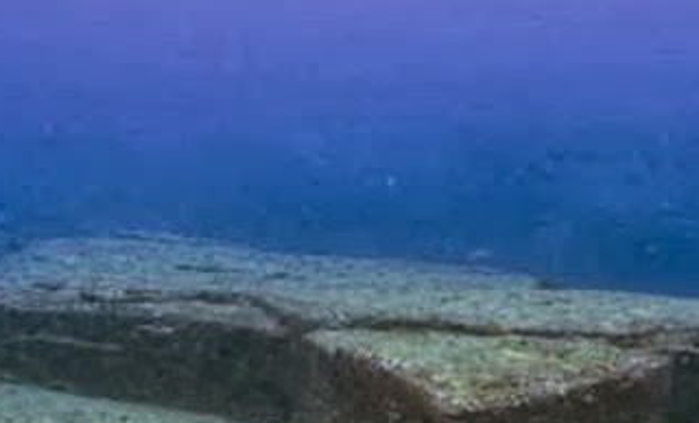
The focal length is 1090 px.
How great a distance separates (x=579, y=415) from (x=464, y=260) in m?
17.9

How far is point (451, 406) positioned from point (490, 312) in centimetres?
174

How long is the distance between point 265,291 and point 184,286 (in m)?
0.65

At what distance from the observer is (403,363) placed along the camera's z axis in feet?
17.5

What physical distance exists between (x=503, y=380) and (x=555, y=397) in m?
0.26

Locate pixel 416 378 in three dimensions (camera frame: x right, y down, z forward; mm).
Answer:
(316, 791, 5107)

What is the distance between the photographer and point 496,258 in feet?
79.6

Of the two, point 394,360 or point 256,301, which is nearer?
point 394,360

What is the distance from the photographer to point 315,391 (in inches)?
238

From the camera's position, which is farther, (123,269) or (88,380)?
(123,269)

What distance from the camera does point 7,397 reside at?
21.8 ft

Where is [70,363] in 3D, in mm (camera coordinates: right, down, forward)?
(-1817, 993, 7103)

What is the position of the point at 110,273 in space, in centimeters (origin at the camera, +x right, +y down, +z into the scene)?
(-188, 49, 855)

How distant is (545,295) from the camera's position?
7325 mm

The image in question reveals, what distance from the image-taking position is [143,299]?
7328 mm

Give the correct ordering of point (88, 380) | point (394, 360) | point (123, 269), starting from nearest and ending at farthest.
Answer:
point (394, 360), point (88, 380), point (123, 269)

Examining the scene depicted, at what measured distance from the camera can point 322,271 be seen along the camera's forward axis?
8.91 metres

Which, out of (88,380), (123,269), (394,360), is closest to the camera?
(394,360)

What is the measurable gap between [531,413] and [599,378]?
506 mm

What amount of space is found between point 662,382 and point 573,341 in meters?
0.53

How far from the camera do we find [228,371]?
6.71m

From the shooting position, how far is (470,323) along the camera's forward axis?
6233mm

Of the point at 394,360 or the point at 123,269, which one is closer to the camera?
the point at 394,360
